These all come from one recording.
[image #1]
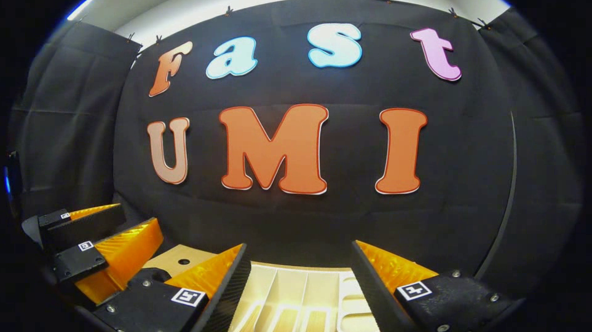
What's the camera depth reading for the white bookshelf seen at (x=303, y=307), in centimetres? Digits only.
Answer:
41.8
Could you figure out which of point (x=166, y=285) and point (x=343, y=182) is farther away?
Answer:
point (x=343, y=182)
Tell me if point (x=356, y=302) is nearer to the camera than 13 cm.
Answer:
nope
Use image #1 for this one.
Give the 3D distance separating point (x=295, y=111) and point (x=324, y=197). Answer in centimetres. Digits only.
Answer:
30.0
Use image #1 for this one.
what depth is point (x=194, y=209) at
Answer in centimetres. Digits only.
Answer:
68.3
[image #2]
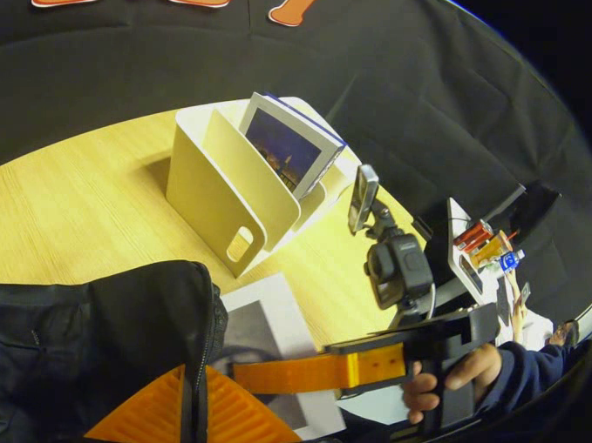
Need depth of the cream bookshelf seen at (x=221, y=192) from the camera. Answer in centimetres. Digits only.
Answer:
37.4
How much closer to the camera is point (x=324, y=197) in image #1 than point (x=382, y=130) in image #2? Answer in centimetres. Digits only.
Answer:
57.1
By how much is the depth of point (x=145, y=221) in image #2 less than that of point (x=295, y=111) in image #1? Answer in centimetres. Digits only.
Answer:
10.9
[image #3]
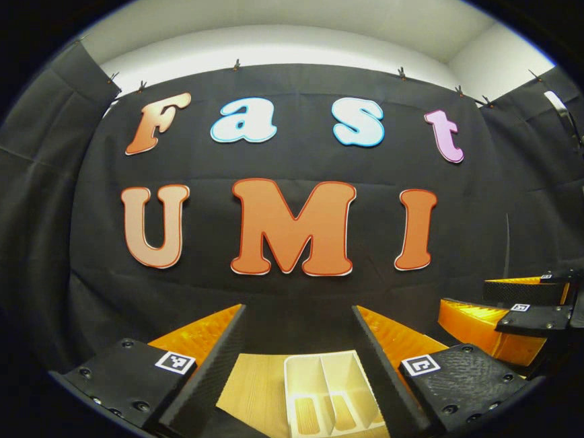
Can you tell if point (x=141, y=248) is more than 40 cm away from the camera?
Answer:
yep
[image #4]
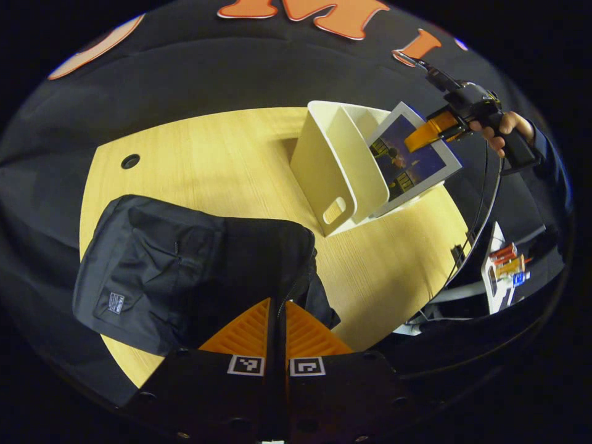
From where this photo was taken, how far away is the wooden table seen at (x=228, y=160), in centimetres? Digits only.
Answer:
44.6
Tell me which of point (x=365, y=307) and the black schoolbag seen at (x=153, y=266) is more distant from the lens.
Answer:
point (x=365, y=307)
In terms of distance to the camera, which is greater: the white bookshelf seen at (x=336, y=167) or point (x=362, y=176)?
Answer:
point (x=362, y=176)
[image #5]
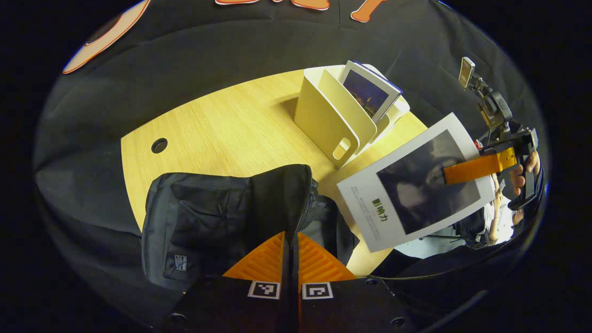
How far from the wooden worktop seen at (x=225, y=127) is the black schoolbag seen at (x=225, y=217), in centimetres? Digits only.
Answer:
31.4
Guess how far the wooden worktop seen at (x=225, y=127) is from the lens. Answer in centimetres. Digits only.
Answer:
48.3
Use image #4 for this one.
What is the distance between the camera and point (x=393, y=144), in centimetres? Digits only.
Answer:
32.1
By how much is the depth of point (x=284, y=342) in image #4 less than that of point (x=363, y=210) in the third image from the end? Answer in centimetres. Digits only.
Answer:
56.9
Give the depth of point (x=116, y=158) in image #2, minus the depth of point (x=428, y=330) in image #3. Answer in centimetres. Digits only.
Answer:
-14.9
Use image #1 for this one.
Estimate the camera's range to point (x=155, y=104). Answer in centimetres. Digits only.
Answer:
66.3
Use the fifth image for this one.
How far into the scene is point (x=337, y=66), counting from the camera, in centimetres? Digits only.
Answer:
44.0
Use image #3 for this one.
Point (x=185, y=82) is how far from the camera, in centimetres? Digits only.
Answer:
69.5
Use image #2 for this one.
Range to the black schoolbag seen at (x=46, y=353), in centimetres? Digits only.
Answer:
19.1
